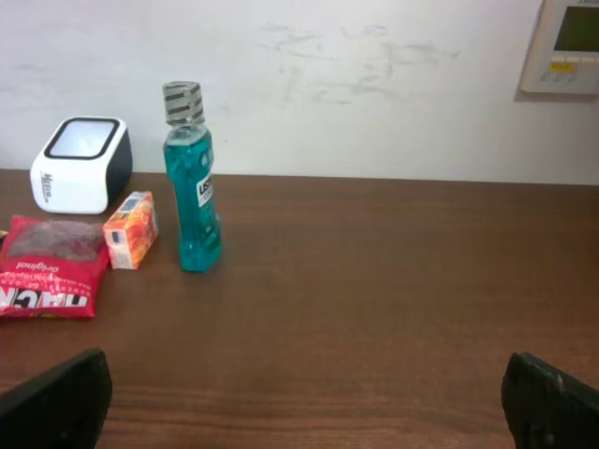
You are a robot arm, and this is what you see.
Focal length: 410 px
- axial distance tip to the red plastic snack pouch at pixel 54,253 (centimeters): 24.8
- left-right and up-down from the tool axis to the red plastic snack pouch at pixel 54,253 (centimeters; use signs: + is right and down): -23.0, 10.6
